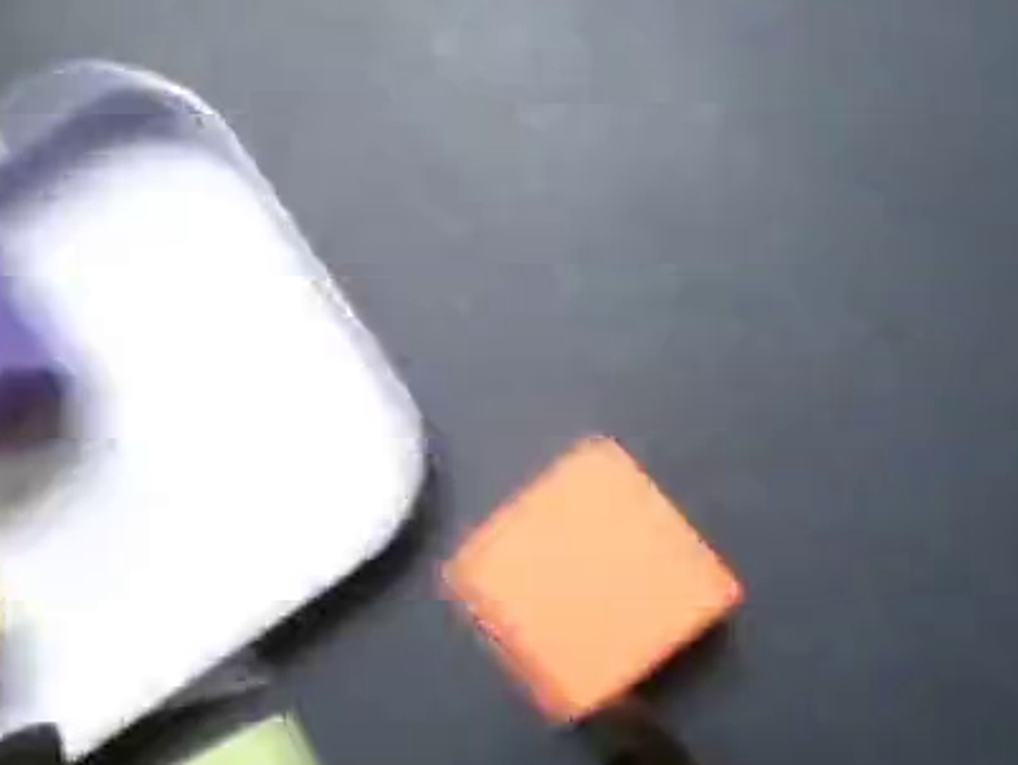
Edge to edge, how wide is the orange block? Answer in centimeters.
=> 3.2 centimeters
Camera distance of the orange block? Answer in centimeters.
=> 12.3 centimeters
